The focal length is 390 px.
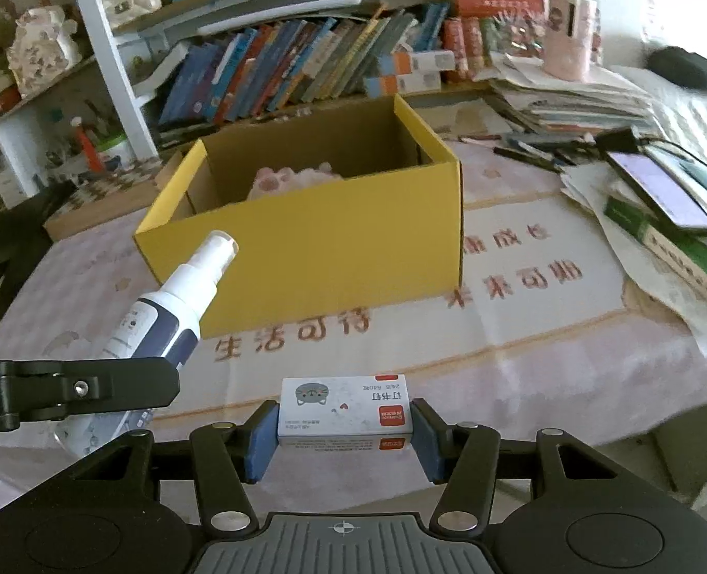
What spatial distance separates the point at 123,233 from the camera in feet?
1.708

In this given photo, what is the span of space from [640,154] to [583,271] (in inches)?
9.84

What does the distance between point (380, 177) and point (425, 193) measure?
0.033 metres

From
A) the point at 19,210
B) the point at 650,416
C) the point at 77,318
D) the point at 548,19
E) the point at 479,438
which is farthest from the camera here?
the point at 19,210

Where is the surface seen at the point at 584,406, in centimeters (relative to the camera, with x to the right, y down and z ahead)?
(18.3, 9.1, 25.6)

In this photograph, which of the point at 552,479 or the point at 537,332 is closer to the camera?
the point at 552,479

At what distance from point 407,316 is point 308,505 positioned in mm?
190

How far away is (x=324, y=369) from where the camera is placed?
27.4 cm

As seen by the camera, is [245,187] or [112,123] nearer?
[245,187]

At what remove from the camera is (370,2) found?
0.603 m

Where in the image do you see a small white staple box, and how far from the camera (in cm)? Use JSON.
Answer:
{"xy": [347, 410], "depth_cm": 12.8}

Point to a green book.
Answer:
[681,263]

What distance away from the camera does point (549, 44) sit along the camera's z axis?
0.497 metres

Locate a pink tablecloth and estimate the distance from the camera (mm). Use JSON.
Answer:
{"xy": [526, 361], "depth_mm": 250}

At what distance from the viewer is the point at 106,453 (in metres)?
0.066

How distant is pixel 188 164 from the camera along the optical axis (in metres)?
0.351

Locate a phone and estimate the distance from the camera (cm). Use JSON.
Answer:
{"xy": [655, 190], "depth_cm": 29.9}

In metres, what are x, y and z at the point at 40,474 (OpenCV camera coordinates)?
(-0.337, 0.193, 0.277)

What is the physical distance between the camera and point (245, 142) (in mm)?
402

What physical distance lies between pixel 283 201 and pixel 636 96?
2.042 ft

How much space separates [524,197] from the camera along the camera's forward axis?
0.404 metres
